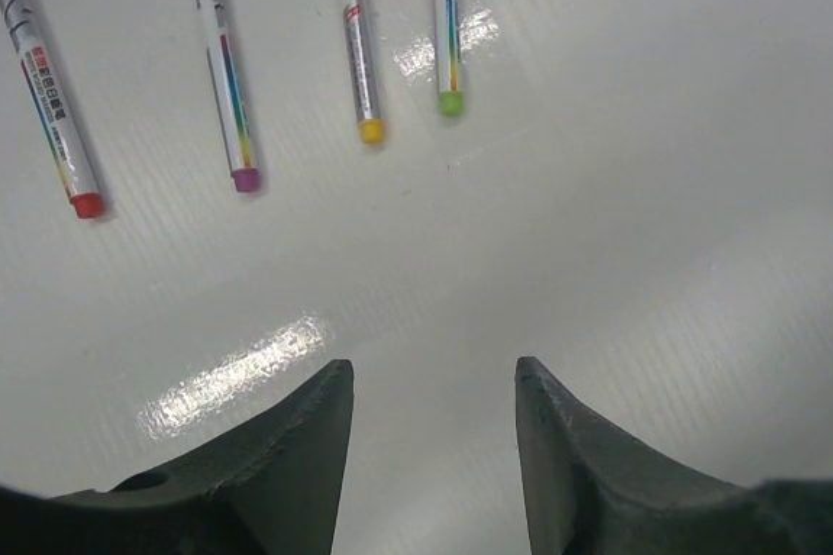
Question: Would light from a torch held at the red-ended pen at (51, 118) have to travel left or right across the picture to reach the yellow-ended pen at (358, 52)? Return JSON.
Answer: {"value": "right"}

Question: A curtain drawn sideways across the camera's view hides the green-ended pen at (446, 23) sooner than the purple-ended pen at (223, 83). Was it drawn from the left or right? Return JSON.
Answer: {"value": "right"}

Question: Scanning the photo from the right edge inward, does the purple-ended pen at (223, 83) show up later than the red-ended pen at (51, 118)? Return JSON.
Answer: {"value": "no"}

